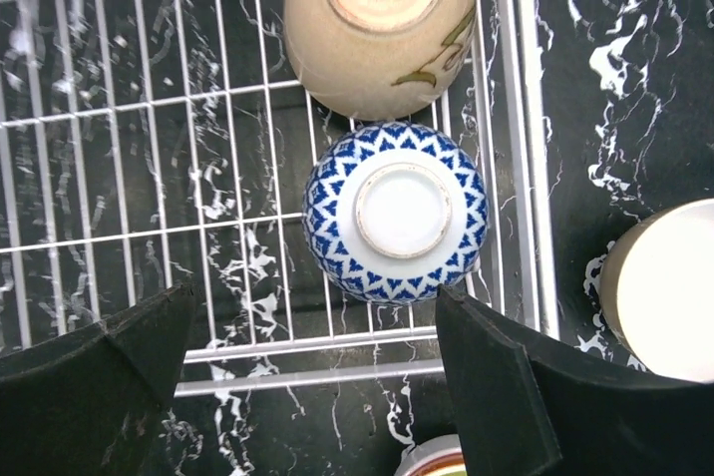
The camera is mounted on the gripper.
depth of the tan ceramic bowl at [678, 271]: 295 millimeters.
the dish rack at [80, 212]–the tan ceramic bowl at [678, 271] distance: 440 millimeters.
the blue-and-white patterned bowl at [394, 205] width, estimated: 100 millimeters.
the dish rack at [80, 212] camera range: 335 millimeters.
